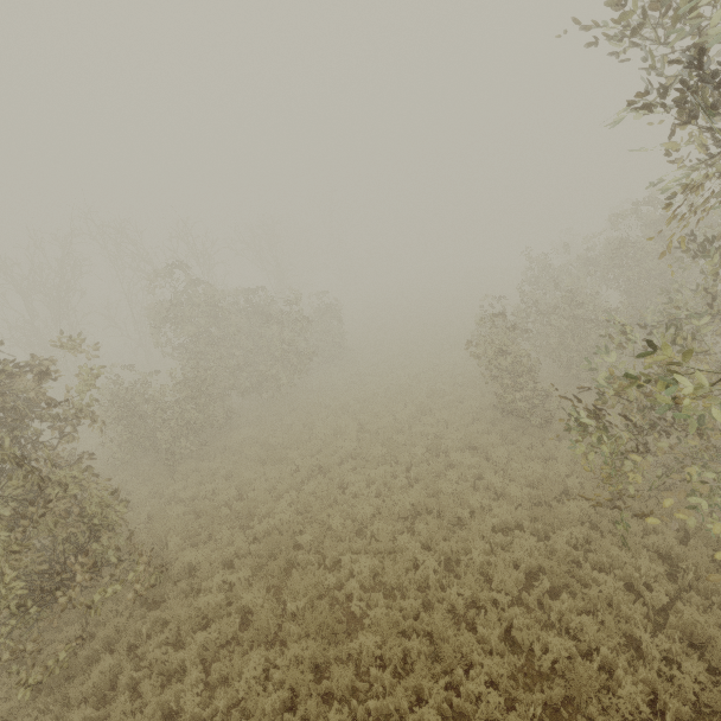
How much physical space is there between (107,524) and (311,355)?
11116mm

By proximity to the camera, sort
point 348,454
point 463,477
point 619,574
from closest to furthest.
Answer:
point 619,574 → point 463,477 → point 348,454

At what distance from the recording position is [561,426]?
13206 millimetres

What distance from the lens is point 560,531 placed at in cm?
917

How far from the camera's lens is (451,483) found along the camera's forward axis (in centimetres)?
1180

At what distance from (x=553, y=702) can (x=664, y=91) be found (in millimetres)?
8779

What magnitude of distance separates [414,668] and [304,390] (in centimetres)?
1490

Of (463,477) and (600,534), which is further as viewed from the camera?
(463,477)

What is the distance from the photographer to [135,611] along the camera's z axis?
917cm

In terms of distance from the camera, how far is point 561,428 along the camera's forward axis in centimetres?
1321

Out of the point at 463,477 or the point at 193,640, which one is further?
the point at 463,477

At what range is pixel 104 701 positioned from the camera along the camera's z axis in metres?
7.60

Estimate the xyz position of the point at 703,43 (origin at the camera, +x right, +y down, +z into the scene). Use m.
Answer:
(3.26, -3.01, 3.51)

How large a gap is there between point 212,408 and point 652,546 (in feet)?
49.3

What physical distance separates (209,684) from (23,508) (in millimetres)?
4954

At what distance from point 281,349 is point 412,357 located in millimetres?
8747

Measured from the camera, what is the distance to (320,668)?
748cm

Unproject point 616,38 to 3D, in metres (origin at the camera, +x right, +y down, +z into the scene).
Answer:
(3.31, -4.17, 4.81)

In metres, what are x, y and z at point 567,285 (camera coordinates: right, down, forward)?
(8.38, -3.05, 15.15)

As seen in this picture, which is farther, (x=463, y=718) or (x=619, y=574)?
(x=619, y=574)

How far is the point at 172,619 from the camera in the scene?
855 centimetres

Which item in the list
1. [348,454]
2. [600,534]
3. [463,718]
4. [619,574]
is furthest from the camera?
[348,454]
